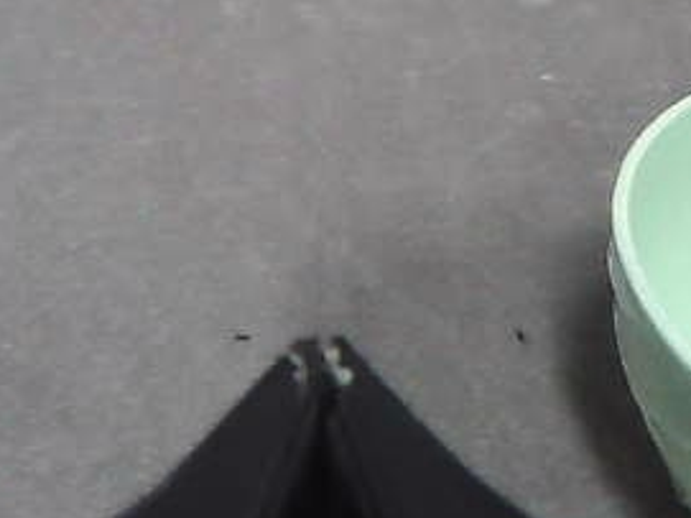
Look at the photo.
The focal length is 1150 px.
viewer distance to point [656, 218]: 252 mm
relative depth point [98, 123] wrt point [14, 514]: 124 mm
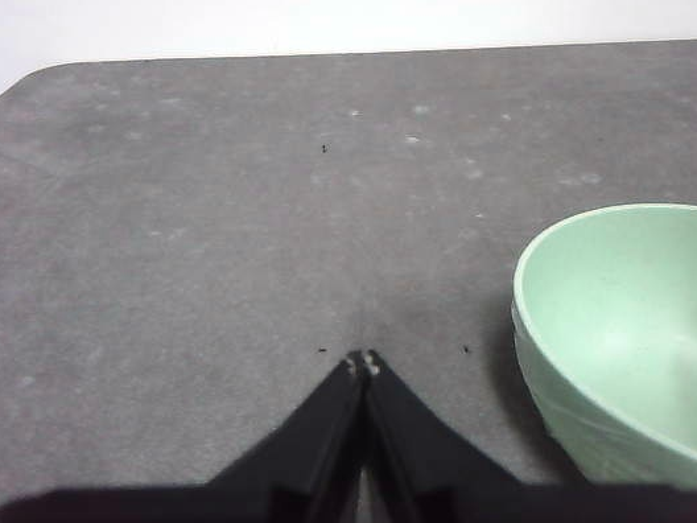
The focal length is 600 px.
viewer distance to point [354, 485]: 116 mm
